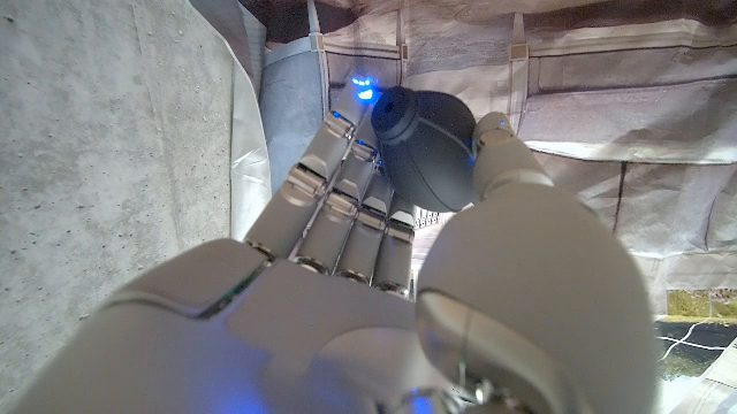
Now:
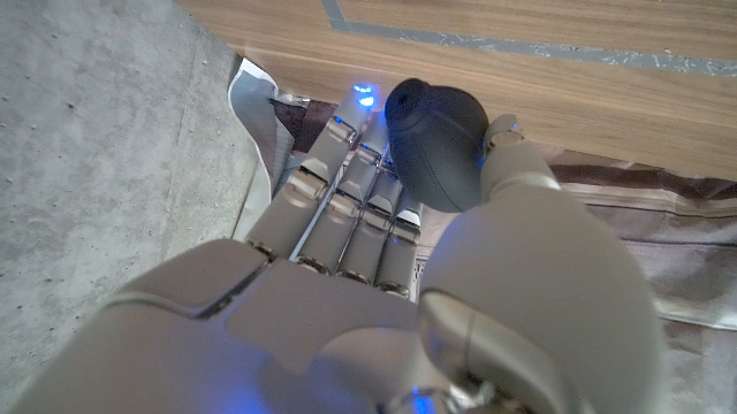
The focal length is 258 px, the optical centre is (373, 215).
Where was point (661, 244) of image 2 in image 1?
[667, 86]
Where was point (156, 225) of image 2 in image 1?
[154, 146]
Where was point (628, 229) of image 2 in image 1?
[634, 75]
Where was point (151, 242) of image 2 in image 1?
[155, 163]
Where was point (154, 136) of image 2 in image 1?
[113, 46]
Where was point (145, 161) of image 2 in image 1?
[116, 78]
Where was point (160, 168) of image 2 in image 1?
[134, 84]
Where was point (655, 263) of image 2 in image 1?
[657, 109]
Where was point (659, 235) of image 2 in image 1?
[667, 76]
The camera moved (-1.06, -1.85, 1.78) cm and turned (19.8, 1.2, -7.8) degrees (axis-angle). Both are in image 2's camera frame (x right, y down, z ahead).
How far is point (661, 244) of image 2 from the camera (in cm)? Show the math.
In image 1: (667, 86)
Lens distortion: small, but non-square pixels can throw off triangulation
Estimated depth ≈ 41.3 cm
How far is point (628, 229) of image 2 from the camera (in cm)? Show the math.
In image 1: (634, 75)
Lens distortion: small, but non-square pixels can throw off triangulation
Estimated depth ≈ 41.3 cm
